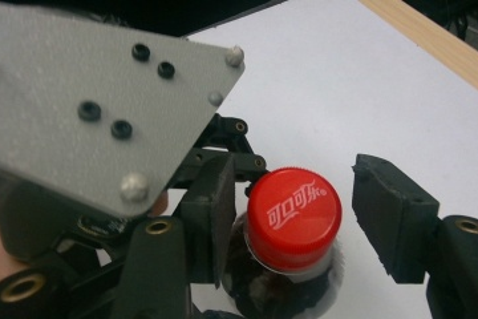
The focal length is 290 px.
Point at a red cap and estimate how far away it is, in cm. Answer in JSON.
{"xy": [294, 204], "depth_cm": 7.7}
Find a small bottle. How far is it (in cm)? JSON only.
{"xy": [284, 270], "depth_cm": 9.7}
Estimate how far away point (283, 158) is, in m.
0.330
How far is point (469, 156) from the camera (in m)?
0.330
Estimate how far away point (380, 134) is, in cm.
34.6
